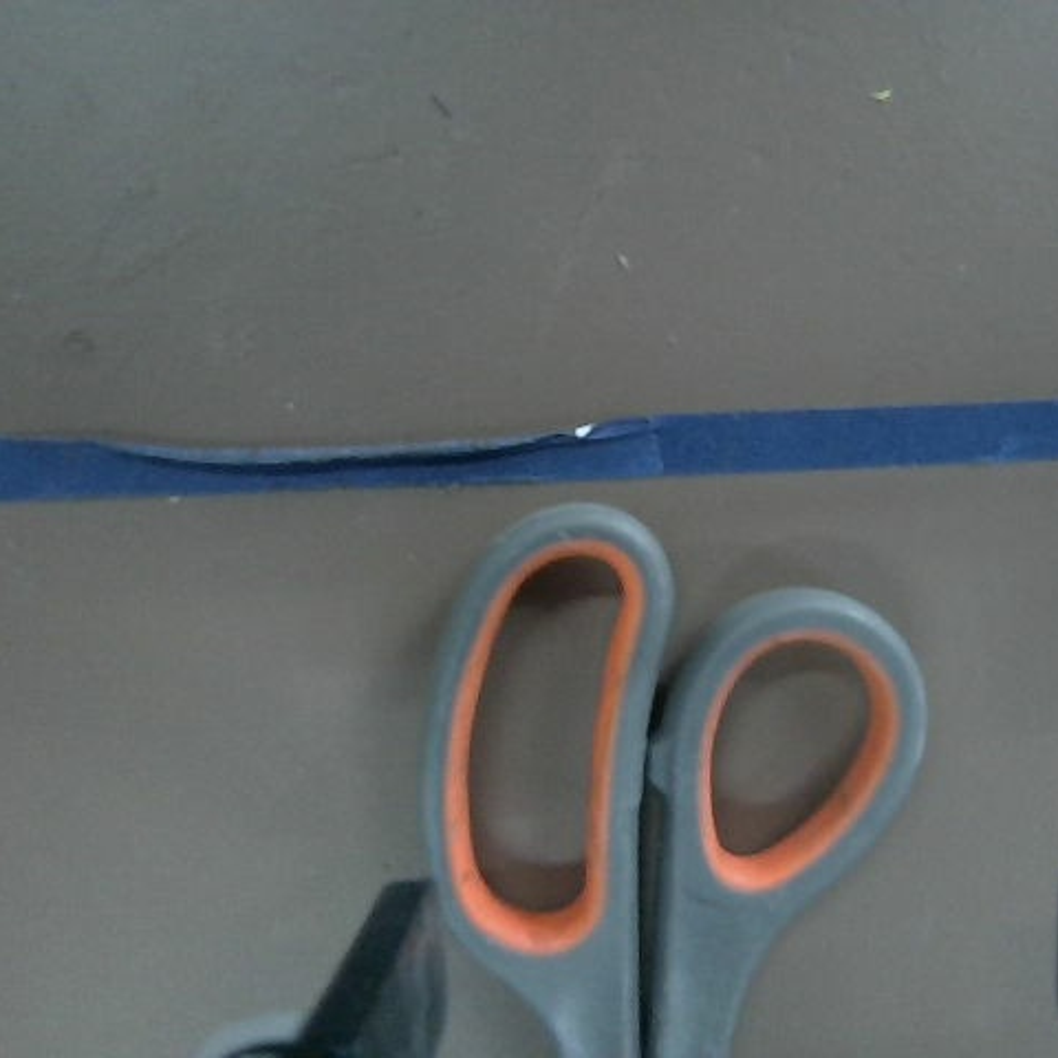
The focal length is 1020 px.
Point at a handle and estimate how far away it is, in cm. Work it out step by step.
Pixel: (724, 902)
Opposite edges: (651, 939), (877, 616)
Span in the image = sqrt((877 - 651)**2 + (939 - 616)**2) = 394 px
Real span ~ 6.4 cm
Distance = focal length * real span / span in the image = 1020 * 6.4 / 394 = 16.6 cm
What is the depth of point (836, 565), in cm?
16.8
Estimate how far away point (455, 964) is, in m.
0.17
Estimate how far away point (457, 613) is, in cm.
16.0
